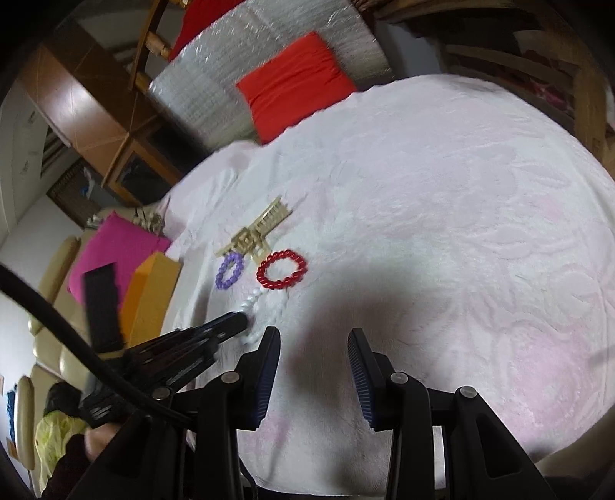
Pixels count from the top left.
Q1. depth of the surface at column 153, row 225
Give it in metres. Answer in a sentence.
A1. In this image, the depth of the surface at column 153, row 225 is roughly 0.722 metres.

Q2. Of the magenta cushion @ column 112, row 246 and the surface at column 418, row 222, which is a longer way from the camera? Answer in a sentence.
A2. Comparing the magenta cushion @ column 112, row 246 with the surface at column 418, row 222, the object at greater depth is the magenta cushion @ column 112, row 246.

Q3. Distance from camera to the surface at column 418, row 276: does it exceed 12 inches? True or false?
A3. false

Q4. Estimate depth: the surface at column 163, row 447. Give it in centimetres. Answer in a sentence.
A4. In this image, the depth of the surface at column 163, row 447 is roughly 4.2 centimetres.

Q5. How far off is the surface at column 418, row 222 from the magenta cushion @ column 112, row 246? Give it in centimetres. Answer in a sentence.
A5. A straight line from the magenta cushion @ column 112, row 246 to the surface at column 418, row 222 would be 89.2 centimetres long.

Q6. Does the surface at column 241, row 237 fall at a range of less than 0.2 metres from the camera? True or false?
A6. false

